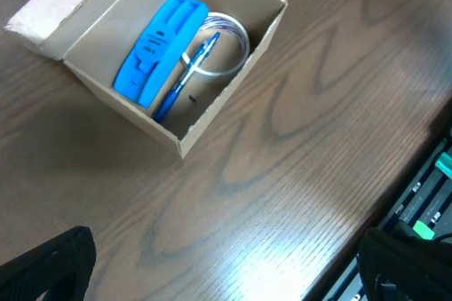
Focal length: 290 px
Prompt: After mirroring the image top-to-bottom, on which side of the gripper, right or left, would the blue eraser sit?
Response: left

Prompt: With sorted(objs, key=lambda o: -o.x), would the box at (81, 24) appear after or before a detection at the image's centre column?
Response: after

